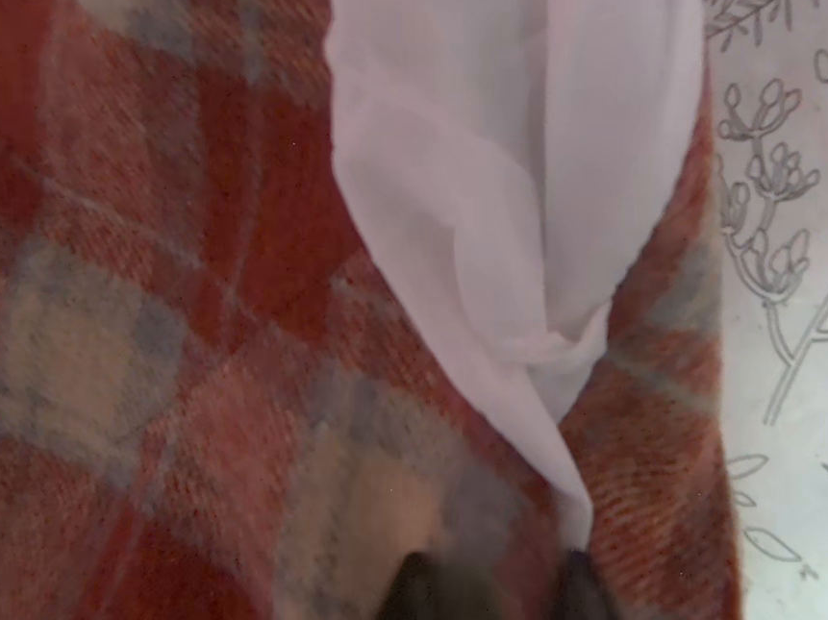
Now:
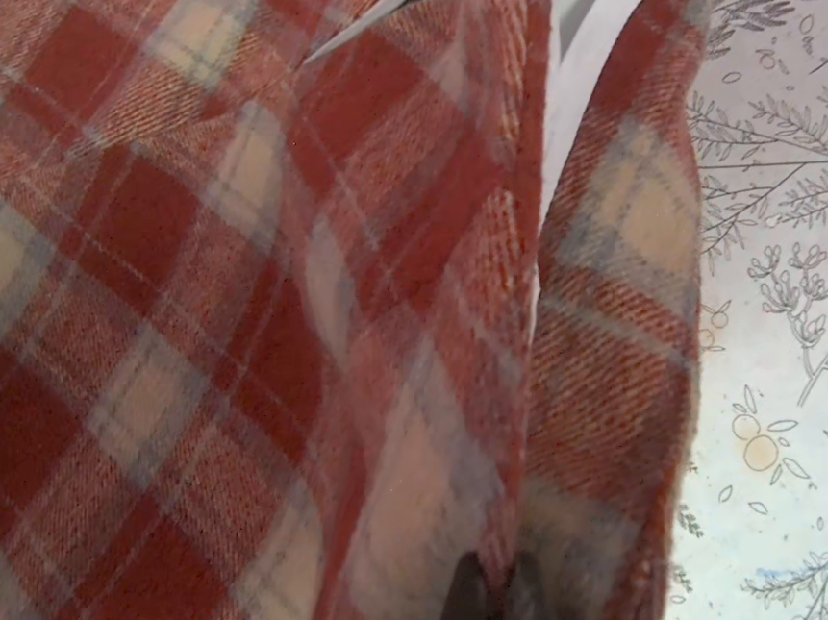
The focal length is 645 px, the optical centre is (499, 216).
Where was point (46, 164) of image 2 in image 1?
out of view
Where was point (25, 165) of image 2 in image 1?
out of view
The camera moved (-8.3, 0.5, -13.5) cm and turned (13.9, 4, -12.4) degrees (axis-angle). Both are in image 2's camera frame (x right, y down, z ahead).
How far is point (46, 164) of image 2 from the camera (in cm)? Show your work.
In image 1: out of view, so can't triangulate
Estimated depth ~ 27.7 cm
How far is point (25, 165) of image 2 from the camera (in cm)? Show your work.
In image 1: out of view, so can't triangulate
Estimated depth ~ 27.7 cm
